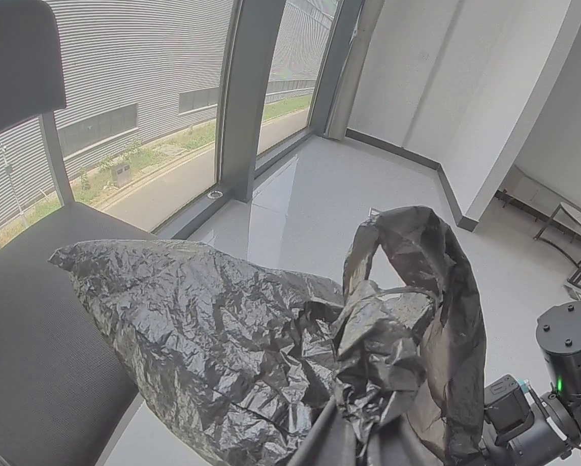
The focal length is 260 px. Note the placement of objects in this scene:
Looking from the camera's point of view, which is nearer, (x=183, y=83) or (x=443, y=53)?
(x=183, y=83)

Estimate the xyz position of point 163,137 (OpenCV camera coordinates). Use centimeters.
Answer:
(-45.5, -33.4, 89.1)

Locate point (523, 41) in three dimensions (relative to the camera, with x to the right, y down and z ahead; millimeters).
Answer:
(1554, -1459, 1168)

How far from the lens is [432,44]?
1950mm

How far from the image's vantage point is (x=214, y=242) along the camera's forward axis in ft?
3.66

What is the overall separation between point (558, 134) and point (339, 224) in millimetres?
2499

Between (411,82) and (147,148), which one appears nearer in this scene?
(147,148)

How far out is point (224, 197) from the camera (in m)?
1.28

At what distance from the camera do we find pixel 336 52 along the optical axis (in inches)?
82.18

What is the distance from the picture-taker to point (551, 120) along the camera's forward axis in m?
1.62

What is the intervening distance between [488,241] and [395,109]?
165.3 cm

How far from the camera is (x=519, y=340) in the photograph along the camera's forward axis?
2.739ft

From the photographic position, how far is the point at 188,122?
990 millimetres

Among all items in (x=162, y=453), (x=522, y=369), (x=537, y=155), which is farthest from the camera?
(x=537, y=155)

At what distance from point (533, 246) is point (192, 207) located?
252.0 centimetres

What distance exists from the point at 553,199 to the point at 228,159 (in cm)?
307.1

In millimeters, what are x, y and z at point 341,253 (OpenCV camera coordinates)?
(227, 90, 1167)

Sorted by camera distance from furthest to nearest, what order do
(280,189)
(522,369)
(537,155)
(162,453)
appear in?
(537,155)
(280,189)
(522,369)
(162,453)

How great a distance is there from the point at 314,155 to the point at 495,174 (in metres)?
1.35

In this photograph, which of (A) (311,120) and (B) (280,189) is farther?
(A) (311,120)

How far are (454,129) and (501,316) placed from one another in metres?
2.13

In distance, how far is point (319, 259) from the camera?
1106 mm

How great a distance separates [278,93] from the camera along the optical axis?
1621 millimetres
